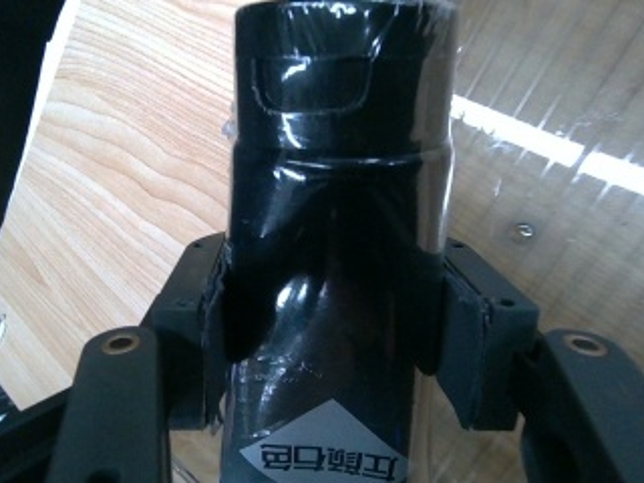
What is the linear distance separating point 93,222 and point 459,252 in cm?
25.4

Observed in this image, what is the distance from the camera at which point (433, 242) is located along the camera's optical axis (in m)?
0.08

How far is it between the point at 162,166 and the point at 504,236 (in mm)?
186

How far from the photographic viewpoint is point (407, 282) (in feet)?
0.26

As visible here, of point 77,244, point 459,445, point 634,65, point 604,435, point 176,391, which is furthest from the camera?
point 77,244

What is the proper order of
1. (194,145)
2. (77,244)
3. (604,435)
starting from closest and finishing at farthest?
(604,435), (194,145), (77,244)

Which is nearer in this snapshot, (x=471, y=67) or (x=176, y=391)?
(x=176, y=391)

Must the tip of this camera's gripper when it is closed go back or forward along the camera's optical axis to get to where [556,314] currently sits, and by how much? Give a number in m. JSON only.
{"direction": "forward", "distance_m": 0.061}

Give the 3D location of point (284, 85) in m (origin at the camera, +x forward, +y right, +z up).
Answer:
(0.069, -0.006, 0.025)

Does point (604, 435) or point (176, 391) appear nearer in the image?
point (604, 435)

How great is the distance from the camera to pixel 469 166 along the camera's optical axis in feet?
0.60

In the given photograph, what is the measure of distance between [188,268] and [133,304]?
0.674 ft

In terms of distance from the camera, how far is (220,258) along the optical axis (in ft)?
0.29

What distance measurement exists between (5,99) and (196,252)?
1.07m

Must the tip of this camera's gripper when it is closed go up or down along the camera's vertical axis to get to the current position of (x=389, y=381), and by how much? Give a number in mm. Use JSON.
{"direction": "down", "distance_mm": 19}

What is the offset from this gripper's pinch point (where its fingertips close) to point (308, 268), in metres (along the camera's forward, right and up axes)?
(-0.037, -0.002, 0.002)

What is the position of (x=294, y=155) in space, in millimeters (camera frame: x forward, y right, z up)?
(72, -5, 14)

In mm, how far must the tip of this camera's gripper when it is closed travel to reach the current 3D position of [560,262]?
108

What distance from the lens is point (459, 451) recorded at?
19.0 centimetres

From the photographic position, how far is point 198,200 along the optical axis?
0.24 metres

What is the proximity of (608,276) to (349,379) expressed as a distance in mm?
134

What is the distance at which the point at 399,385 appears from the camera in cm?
8.1

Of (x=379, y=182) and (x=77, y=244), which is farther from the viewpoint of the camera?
(x=77, y=244)

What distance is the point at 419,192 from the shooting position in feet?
0.25

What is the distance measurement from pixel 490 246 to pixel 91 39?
0.27m

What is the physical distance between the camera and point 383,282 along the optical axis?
7.7 centimetres

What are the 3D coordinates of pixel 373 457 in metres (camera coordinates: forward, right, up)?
(0.080, 0.009, -0.039)
